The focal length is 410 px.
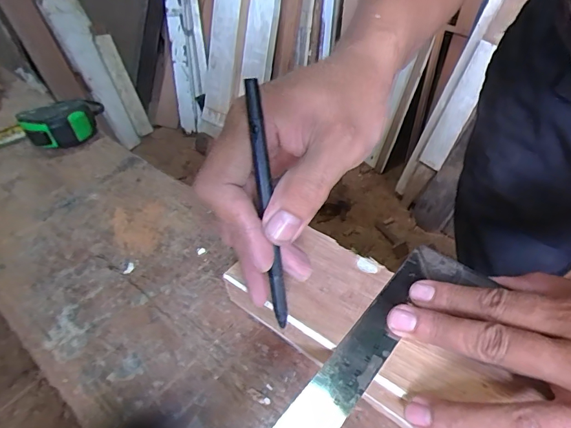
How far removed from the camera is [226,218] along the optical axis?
204 mm

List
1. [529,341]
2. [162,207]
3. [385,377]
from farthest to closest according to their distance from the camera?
[162,207] → [385,377] → [529,341]

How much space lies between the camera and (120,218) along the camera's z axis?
1.438 feet

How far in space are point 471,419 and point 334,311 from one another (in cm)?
9.6

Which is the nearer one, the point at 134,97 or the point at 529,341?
the point at 529,341

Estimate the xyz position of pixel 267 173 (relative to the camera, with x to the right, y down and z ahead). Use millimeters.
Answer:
(-9, -20, 209)

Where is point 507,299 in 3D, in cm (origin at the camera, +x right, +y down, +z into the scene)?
(12.1, 4.6, 21.6)

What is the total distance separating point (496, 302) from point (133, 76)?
2146mm

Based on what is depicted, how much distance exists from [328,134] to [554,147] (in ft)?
1.069

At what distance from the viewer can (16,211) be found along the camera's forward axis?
461mm

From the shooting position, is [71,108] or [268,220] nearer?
[268,220]

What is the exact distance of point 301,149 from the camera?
0.725ft

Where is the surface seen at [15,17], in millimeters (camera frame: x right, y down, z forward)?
(-934, -683, 1504)

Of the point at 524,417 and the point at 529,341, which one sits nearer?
the point at 524,417

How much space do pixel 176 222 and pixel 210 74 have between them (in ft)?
5.108

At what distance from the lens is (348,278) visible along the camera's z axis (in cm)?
27.4

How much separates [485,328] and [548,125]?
11.53 inches

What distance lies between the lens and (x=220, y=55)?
1.718 metres

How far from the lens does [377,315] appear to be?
251 mm

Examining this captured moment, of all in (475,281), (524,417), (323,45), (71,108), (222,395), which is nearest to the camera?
(524,417)

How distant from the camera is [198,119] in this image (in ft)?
6.723

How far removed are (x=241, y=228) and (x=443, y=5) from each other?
22.9 centimetres

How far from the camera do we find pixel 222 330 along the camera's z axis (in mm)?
334
